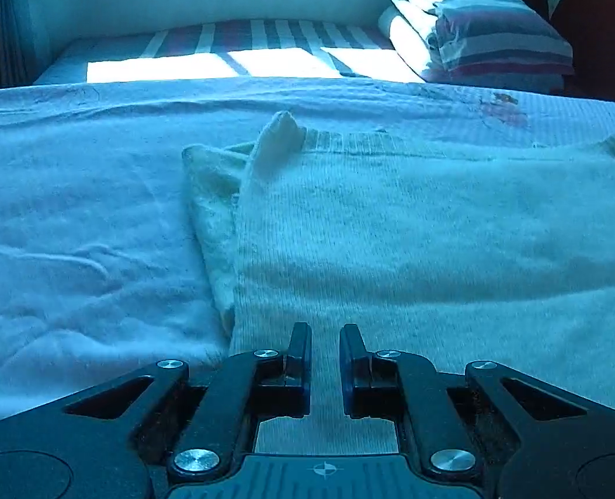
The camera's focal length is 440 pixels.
Operator: Depth of the point at <125, 63> from the viewer? Report lengths in cm. Leave out the unit.
Robot: 128.6
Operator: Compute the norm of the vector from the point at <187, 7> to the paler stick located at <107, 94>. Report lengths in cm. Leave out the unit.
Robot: Not in view
Operator: Point to the striped mattress.
Robot: <266, 41>
Operator: If I'm looking through this camera, how far away is the floral bedspread located at <4, 234>? Report lengths in cm. Leave out the unit.
Robot: 23.5
Operator: Length of the straight line joining the small white knit sweater located at <442, 234> and the point at <282, 404>? Report lengths in cm. Leave out the unit.
Robot: 16.7
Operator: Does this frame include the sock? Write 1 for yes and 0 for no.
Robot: 0
